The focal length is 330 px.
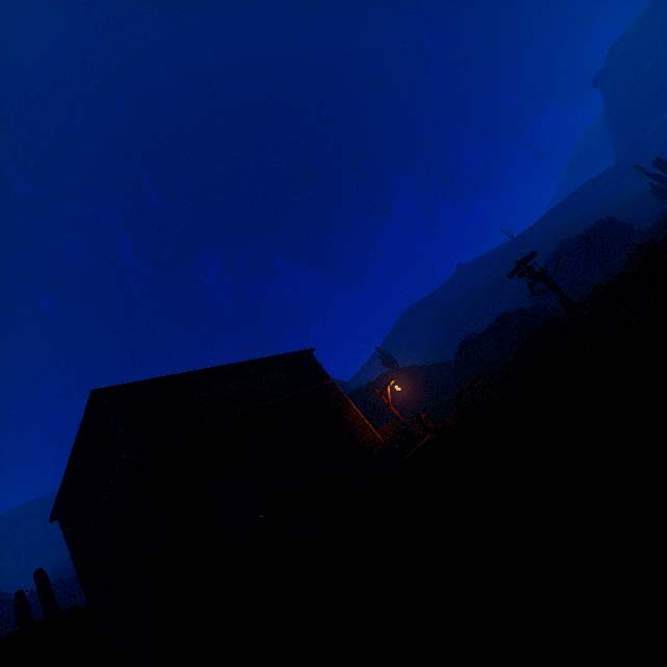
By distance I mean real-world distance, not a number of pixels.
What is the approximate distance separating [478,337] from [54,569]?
71563 millimetres

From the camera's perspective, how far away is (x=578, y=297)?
2600 cm

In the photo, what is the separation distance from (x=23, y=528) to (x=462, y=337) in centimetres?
10821

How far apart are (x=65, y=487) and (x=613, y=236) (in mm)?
48851

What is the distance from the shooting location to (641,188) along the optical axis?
2736 inches

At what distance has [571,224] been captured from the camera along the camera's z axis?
59812 mm

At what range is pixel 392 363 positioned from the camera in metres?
42.6

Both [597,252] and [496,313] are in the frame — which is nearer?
[597,252]

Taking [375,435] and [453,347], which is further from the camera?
[453,347]

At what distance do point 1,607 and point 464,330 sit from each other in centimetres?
6898

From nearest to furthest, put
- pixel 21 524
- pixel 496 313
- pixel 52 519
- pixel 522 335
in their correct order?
1. pixel 52 519
2. pixel 522 335
3. pixel 496 313
4. pixel 21 524

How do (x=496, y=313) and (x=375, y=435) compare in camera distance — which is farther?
(x=496, y=313)

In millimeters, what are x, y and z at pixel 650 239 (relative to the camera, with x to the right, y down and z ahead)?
(25900, -7698, 27219)

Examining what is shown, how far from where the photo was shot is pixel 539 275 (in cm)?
1576

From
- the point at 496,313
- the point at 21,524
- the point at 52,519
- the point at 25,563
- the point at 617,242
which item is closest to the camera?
the point at 52,519

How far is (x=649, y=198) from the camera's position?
2103 inches

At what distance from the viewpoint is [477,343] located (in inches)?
1211

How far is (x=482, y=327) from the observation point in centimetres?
6109

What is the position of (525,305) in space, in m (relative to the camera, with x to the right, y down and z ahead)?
(31.78, -4.57, 55.12)

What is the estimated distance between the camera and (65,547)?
239ft

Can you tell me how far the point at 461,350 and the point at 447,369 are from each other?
641 cm

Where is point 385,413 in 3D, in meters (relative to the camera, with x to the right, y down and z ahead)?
(4.95, 7.65, 32.00)

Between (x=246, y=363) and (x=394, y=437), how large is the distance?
27.2 ft
